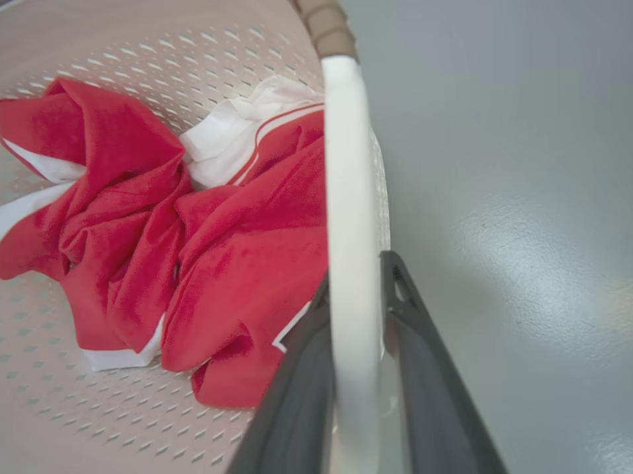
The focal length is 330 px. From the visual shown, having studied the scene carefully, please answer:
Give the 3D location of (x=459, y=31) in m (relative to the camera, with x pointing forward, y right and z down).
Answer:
(0.189, 0.089, -0.129)

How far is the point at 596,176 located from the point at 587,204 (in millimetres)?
16

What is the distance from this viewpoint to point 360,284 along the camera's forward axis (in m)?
0.071

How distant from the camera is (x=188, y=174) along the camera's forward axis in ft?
0.768

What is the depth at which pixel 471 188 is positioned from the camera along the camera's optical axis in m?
0.190

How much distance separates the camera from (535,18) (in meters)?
0.172

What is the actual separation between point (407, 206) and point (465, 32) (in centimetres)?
11.4

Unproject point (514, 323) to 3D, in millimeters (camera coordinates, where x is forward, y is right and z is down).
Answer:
(184, 121, 53)

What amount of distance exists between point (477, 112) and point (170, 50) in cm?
17.3

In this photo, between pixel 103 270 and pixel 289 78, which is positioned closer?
pixel 289 78

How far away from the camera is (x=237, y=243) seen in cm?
19.4

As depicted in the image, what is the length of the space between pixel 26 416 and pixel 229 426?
0.123 m

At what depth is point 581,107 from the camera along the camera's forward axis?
0.539ft

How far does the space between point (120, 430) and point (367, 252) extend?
0.684 feet

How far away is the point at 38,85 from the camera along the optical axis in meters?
0.193

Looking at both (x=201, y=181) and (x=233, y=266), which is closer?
(x=233, y=266)

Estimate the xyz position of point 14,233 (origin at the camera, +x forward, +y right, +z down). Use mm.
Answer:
(218, -190, -2)

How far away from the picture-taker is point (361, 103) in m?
0.074

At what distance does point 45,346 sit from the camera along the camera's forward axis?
0.800ft

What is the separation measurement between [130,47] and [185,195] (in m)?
0.093
